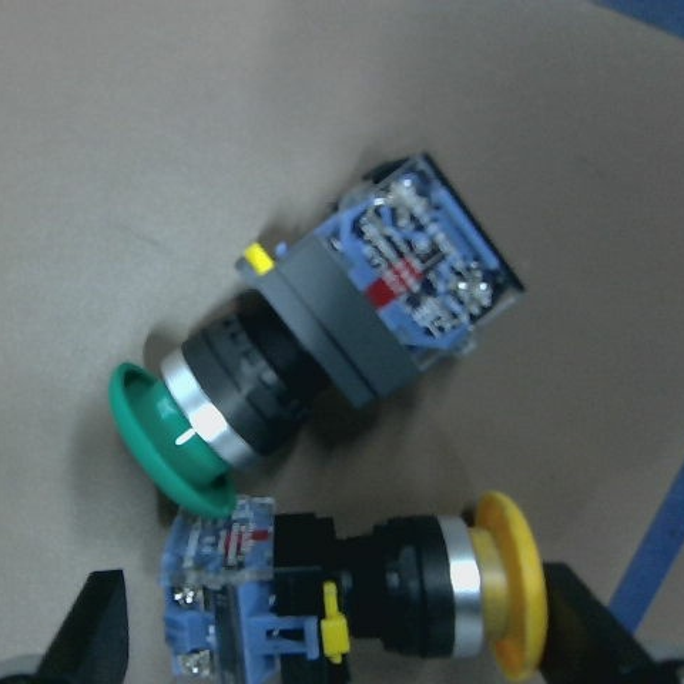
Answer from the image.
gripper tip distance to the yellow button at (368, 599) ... 30 mm.
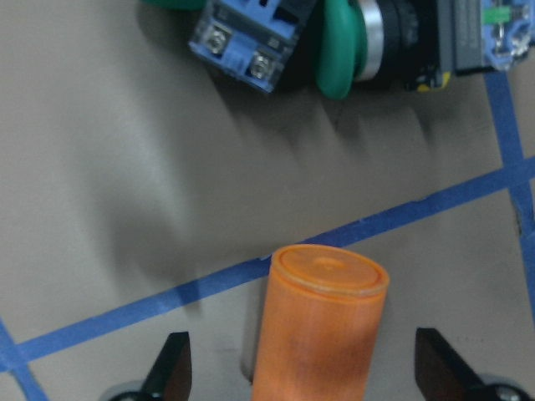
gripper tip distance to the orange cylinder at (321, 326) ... 27 mm.
